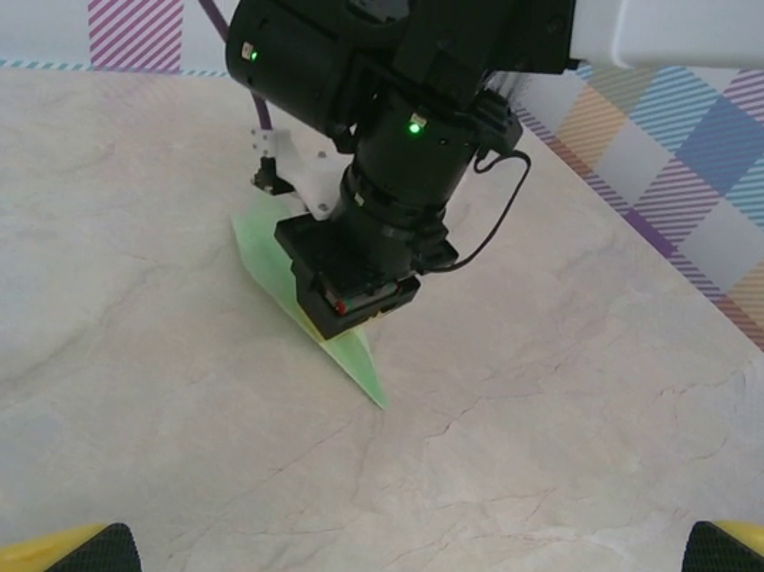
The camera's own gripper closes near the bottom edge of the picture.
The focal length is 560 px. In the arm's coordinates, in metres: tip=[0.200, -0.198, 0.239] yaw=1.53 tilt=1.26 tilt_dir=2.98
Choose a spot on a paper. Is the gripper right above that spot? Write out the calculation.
Paper: at (265, 261)
Going straight down, the gripper lands: below the image
Error right in the image ≈ -0.040 m
Error up in the image ≈ 0.313 m
Image right, in the arm's axes = (cos(yaw), sin(yaw)) = (cos(1.53), sin(1.53)) = (0.041, 0.999)
Image up, in the arm's axes = (-sin(yaw), cos(yaw)) = (-0.999, 0.041)
Move = error right × image right + error up × image up = -0.040 × (0.041, 0.999) + 0.313 × (-0.999, 0.041) = (-0.314, -0.027) m
Goal = tip + move = (0.200, -0.198) + (-0.314, -0.027) = (-0.114, -0.225) m
Distance to move = √((-0.314)² + (-0.027)²) = 0.315 m
Lined up (within 0.02 m)? 0.315 ≥ 0.02, so no
